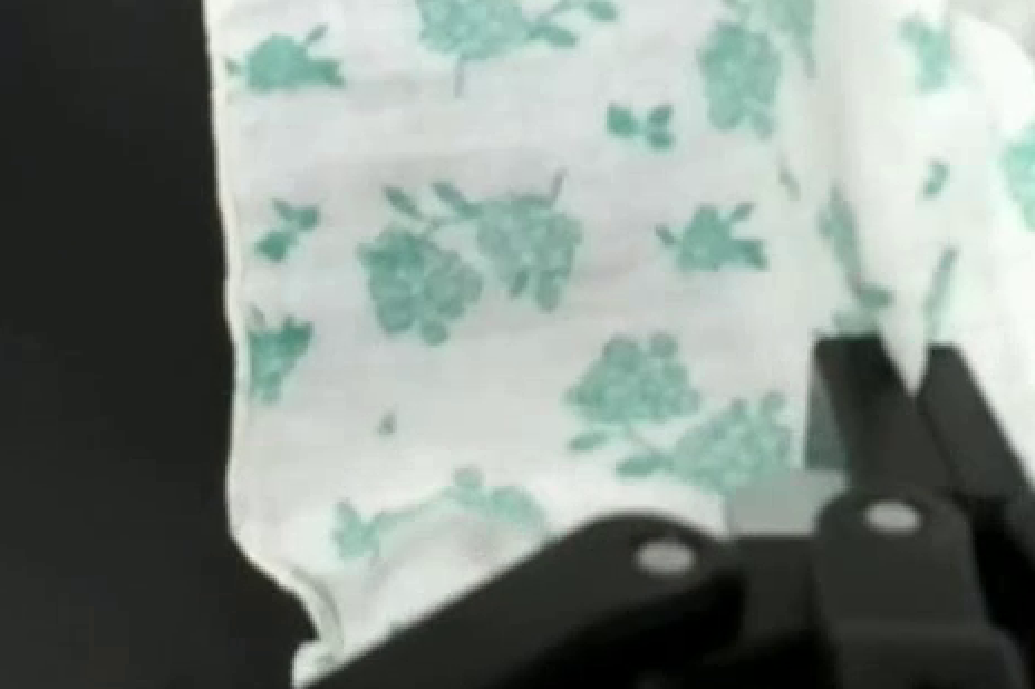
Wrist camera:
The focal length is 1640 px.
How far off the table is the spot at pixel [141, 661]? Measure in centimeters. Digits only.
0.0
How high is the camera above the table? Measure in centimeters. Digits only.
19.1
